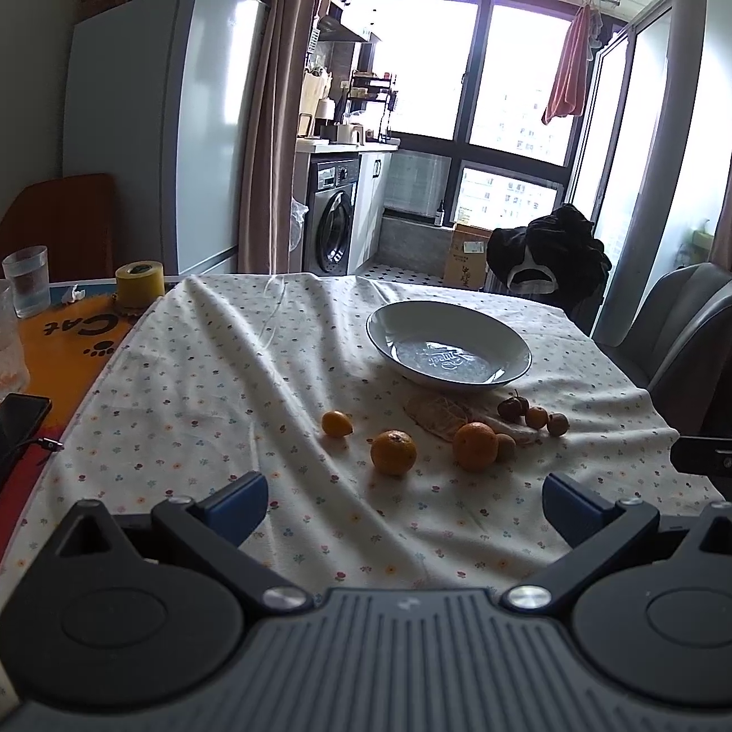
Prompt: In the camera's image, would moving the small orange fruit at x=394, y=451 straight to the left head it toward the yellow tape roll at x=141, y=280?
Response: yes

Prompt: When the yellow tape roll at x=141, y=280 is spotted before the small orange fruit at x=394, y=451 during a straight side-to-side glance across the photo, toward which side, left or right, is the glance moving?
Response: right

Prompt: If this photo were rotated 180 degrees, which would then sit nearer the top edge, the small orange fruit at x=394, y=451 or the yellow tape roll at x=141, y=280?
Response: the small orange fruit

